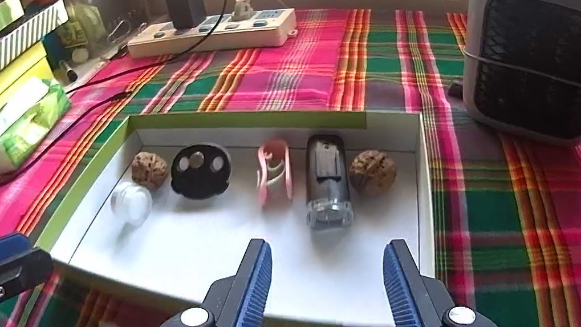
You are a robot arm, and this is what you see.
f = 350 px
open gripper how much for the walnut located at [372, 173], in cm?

about 2.9cm

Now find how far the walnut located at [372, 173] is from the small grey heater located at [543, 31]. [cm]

about 15.2cm

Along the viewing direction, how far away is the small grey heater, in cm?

about 19.1cm

